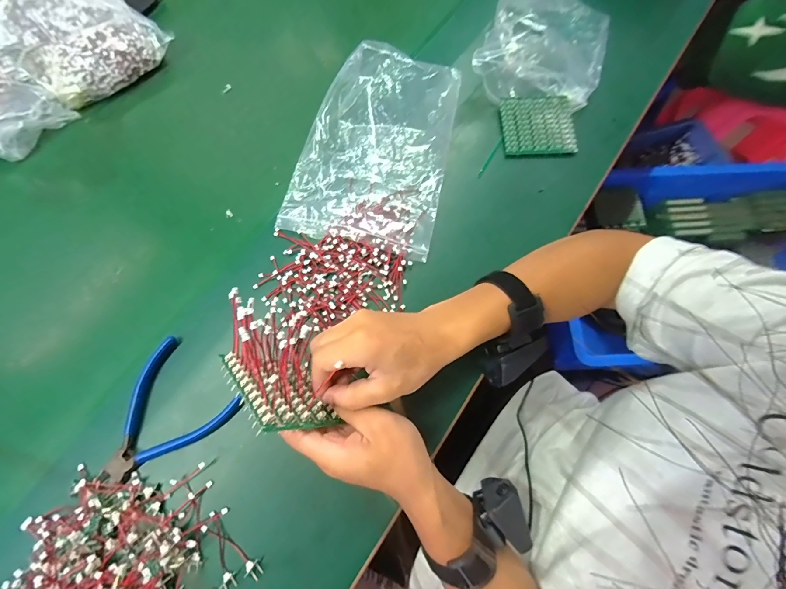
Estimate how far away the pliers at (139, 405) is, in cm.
33.3
